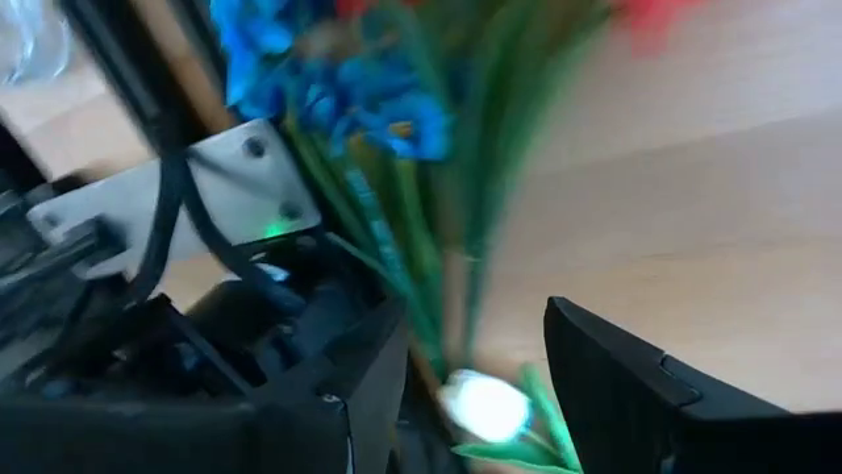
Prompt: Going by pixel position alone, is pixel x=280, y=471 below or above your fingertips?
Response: below

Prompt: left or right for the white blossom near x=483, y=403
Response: right

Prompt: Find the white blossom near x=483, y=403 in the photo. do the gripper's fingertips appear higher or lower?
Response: higher

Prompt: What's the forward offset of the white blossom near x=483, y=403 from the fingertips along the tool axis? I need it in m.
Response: 0.100

